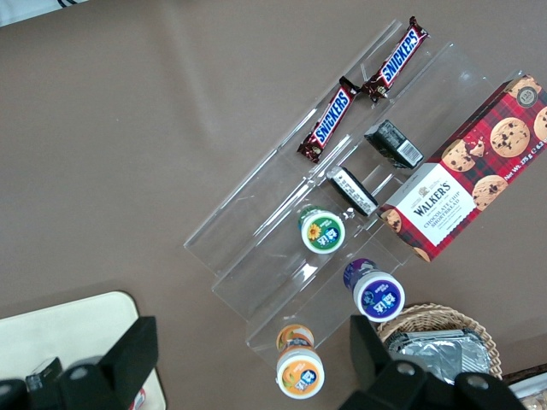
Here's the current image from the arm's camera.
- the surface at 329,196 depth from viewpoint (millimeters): 561
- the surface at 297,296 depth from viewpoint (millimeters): 574
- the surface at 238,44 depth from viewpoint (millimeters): 553
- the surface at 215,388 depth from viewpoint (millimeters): 611
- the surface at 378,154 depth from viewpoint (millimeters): 567
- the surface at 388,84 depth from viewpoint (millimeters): 499
